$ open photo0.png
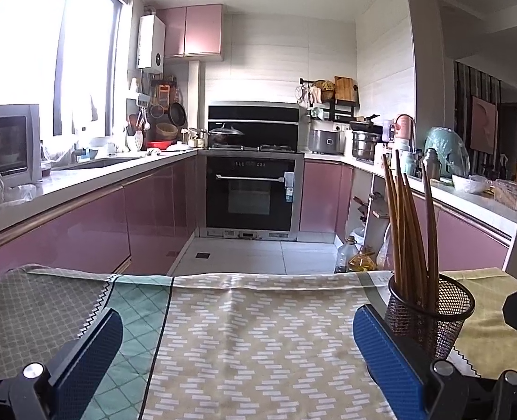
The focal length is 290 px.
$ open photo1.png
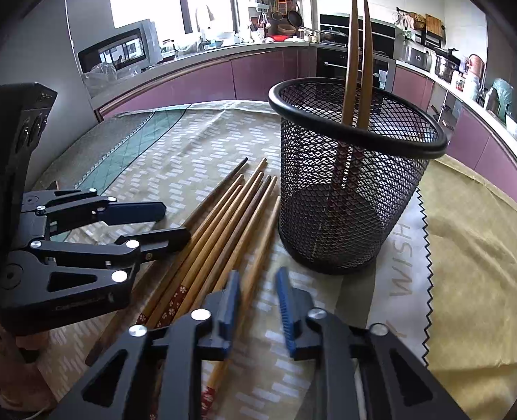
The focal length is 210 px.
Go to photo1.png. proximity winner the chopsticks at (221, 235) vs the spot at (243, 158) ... The chopsticks at (221, 235)
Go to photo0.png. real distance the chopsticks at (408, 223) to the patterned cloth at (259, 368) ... 21 cm
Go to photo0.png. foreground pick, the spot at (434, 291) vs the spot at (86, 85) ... The spot at (434, 291)
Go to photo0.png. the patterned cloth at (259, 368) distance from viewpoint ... 25 cm
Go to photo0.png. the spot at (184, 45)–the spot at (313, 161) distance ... 167 cm
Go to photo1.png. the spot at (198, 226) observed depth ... 16 cm
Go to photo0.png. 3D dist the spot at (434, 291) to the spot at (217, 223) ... 240 cm
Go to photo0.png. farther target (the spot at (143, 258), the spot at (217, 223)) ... The spot at (217, 223)
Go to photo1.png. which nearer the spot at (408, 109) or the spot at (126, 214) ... The spot at (408, 109)
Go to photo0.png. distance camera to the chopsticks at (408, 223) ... 27 cm
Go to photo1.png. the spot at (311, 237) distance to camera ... 11 cm
